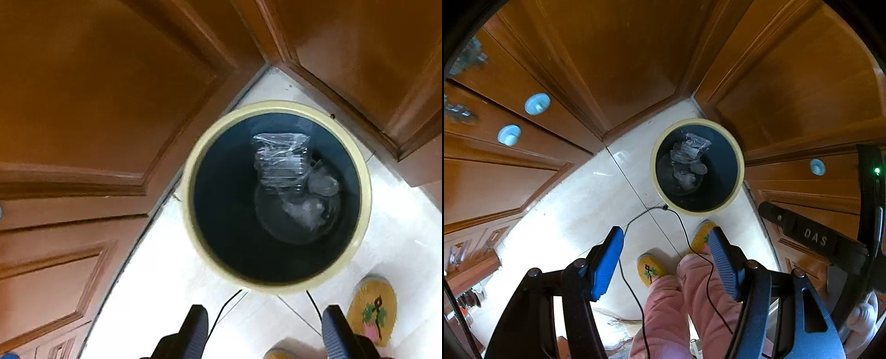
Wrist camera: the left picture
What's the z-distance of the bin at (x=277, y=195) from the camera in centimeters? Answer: 54.7 cm
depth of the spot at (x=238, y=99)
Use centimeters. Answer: 58.5 cm
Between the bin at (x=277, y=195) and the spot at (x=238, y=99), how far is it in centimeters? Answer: 22.6 cm
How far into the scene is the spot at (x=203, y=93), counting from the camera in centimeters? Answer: 47.6 cm
